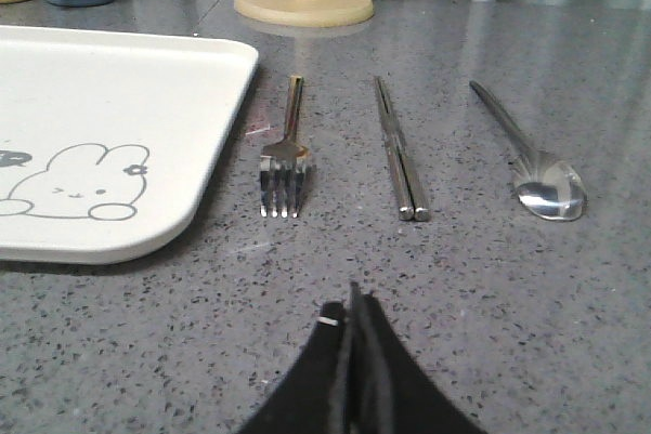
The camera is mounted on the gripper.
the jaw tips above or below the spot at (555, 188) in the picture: below
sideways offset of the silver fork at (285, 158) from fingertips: 33 millimetres to the left
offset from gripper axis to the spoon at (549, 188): 102 millimetres to the right, then 23 millimetres down
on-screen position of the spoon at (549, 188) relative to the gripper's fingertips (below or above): above
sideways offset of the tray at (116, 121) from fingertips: 140 millimetres to the left
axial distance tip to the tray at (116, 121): 216 millimetres
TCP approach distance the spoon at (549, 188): 163 millimetres
